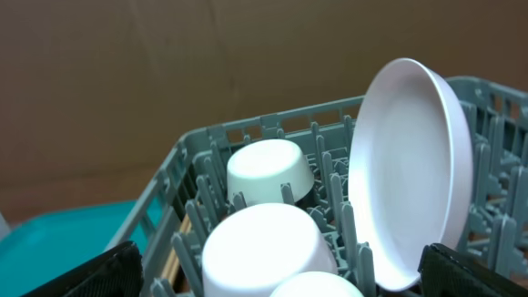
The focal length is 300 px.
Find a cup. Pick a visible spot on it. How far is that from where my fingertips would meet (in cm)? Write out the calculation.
Where the fingertips would meet: pixel (280, 258), depth ≈ 9.5 cm
Cup: pixel (310, 296), depth ≈ 15.3 cm
Ahead = object depth − fingertip depth = 15.3 − 9.5 = 5.8 cm
Right of the fingertips ≈ 1.6 cm
Down from the fingertips ≈ 4.1 cm
Straight-line distance = √(ahead² + right² + down²) = √(5.8² + 1.6² + 4.1²) = 7.3 cm
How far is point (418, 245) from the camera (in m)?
0.226
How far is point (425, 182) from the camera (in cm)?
23.2
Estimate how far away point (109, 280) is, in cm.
7.7
